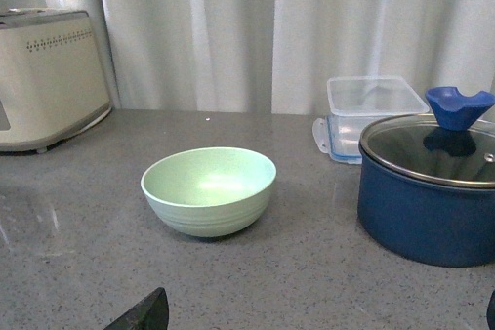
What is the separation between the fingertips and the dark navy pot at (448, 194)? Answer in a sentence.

The fingertips are 0.24 m from the dark navy pot at (448, 194).

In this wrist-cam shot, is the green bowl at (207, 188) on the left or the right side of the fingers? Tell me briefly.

Hmm, left.

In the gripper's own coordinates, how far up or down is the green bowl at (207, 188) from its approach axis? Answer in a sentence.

The up/down move of the end effector in its own frame that lines it up with the green bowl at (207, 188) is 0.13 m down.

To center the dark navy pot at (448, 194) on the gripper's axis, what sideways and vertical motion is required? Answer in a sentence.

To line the gripper up with the dark navy pot at (448, 194) in its own frame, it should move 0.12 m right and 0.07 m down.

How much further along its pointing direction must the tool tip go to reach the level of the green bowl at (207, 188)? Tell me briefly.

Roughly 0.32 m.

